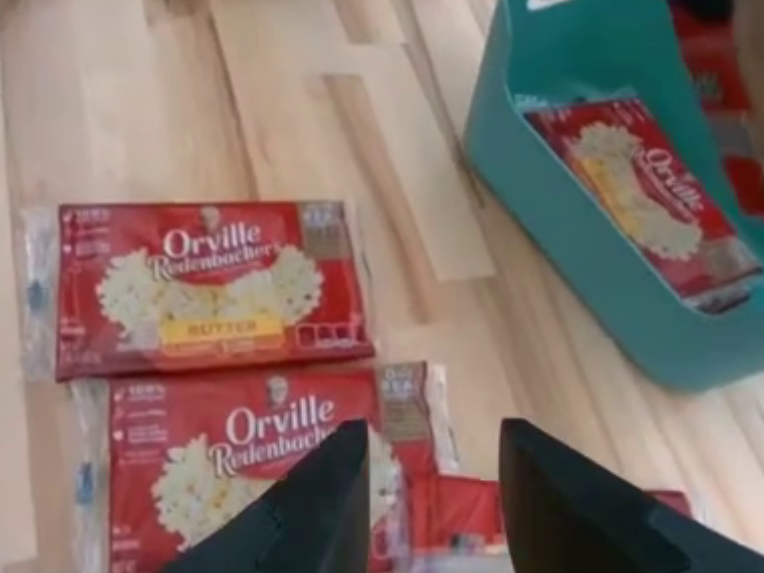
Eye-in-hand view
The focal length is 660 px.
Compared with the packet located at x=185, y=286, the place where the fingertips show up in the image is lower.
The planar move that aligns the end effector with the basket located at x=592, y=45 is 14.1cm right and 8.3cm up.
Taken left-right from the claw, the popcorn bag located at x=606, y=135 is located 14.1cm right.
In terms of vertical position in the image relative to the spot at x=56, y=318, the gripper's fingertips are further down.
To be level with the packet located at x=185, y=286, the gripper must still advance 23.8cm.
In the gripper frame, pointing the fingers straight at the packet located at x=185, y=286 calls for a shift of 11.3cm left and 4.5cm down.
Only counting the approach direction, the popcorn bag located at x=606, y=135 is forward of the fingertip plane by 35.7cm.
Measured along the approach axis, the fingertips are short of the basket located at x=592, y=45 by 40.9cm.
